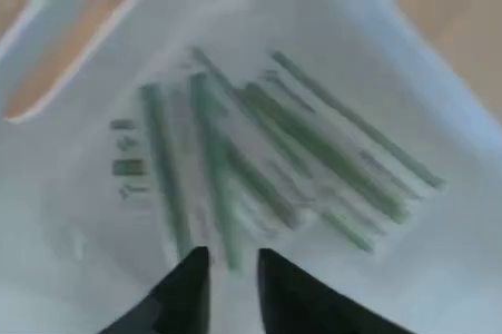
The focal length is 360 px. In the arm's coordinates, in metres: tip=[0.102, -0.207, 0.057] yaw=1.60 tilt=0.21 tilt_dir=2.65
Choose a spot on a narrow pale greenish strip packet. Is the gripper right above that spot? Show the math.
Narrow pale greenish strip packet: pixel (311, 84)
Spot straight below the gripper: (215, 225)
Offset right in the image ~ 0.042 m
Offset up in the image ~ 0.063 m
Image right, in the arm's axes = (cos(yaw), sin(yaw)) = (cos(1.60), sin(1.60)) = (-0.029, 1.000)
Image up, in the arm's axes = (-sin(yaw), cos(yaw)) = (-1.000, -0.029)
Move = offset right * image right + offset up * image up = 0.042 * (-0.029, 1.000) + 0.063 * (-1.000, -0.029) = (-0.064, 0.040) m
Goal = tip + move = (0.102, -0.207) + (-0.064, 0.040) = (0.038, -0.167) m
Distance to move = sqrt((-0.064)**2 + 0.040**2) = 0.075 m
Lined up (within 0.02 m)? 0.075 >= 0.02, so no
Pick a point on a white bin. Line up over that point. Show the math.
White bin: pixel (1, 207)
Spot straight below the gripper: (215, 225)
Offset right in the image ~ -0.094 m
Offset up in the image ~ 0.011 m
Image right, in the arm's axes = (cos(yaw), sin(yaw)) = (cos(1.60), sin(1.60)) = (-0.029, 1.000)
Image up, in the arm's axes = (-sin(yaw), cos(yaw)) = (-1.000, -0.029)
Move = offset right * image right + offset up * image up = -0.094 * (-0.029, 1.000) + 0.011 * (-1.000, -0.029) = (-0.008, -0.094) m
Goal = tip + move = (0.102, -0.207) + (-0.008, -0.094) = (0.094, -0.301) m
Distance to move = sqrt((-0.008)**2 + (-0.094)**2) = 0.094 m
Lined up before moving (within 0.02 m)? 0.094 >= 0.02, so no
